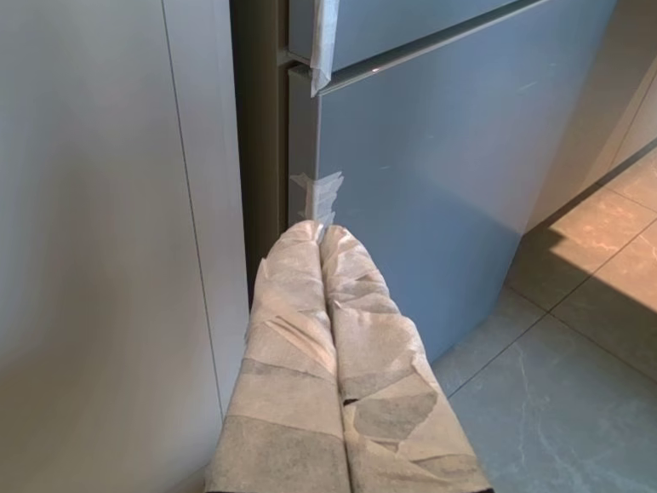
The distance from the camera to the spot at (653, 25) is 129.4 cm.
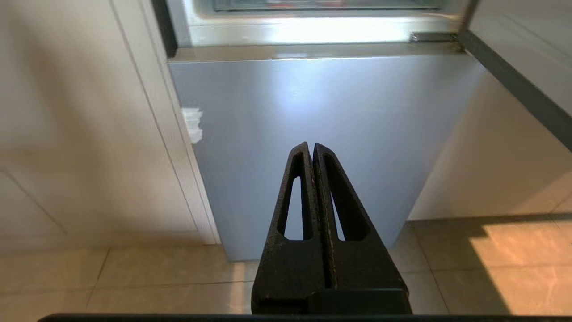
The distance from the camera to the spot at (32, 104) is 65.7 cm.
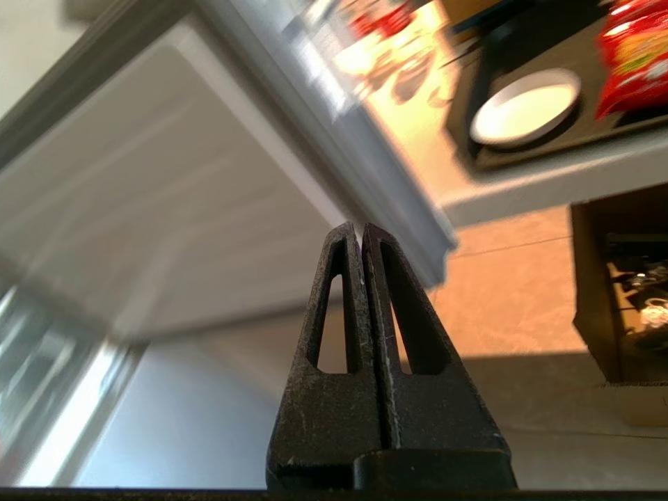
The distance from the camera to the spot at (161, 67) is 34.2 cm.
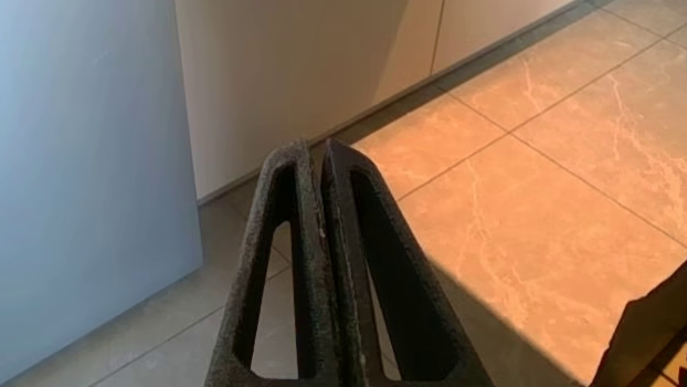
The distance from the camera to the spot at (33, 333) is 105.2 cm.
